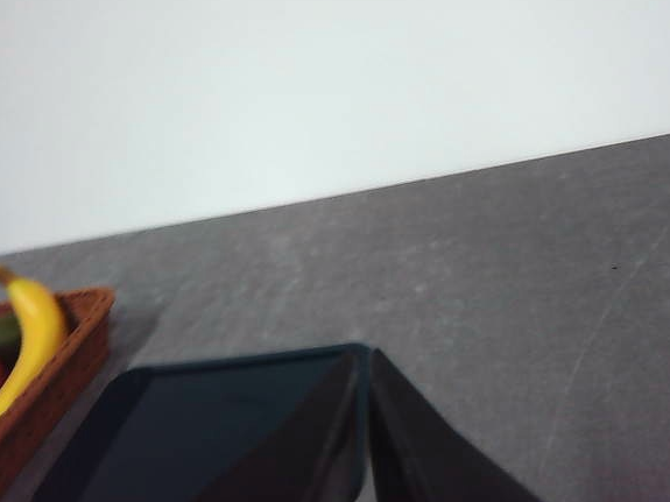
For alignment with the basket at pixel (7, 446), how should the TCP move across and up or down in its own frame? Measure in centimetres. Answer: Left: 28.5cm, down: 23.6cm.
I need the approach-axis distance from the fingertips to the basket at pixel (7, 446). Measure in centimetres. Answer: ~23.2cm.
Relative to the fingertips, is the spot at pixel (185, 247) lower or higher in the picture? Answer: Higher.
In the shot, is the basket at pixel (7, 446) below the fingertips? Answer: Yes.
